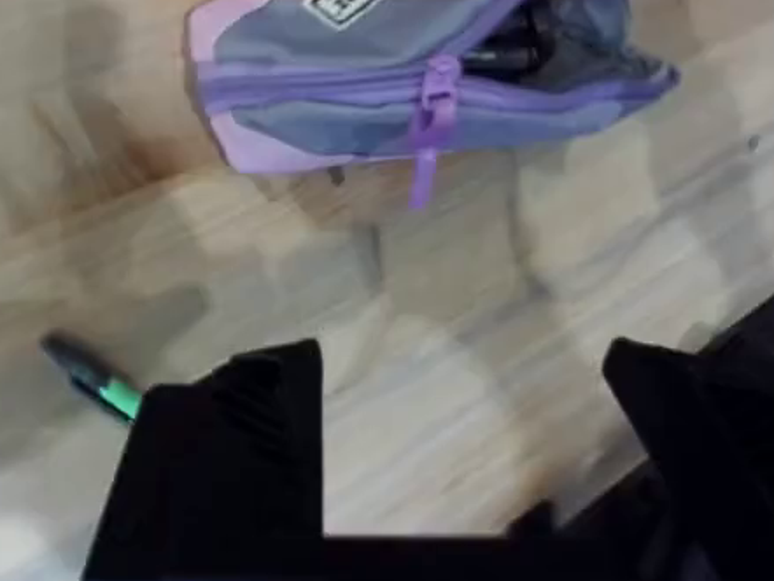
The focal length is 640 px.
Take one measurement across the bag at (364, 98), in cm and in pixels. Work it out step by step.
Real span ≈ 20.2 cm
Edges: (200, 98), (657, 98)
Span in pixels = 657 − 200 = 457 px
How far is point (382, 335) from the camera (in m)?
0.36
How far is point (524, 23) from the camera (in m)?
0.33
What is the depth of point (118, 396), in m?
0.28
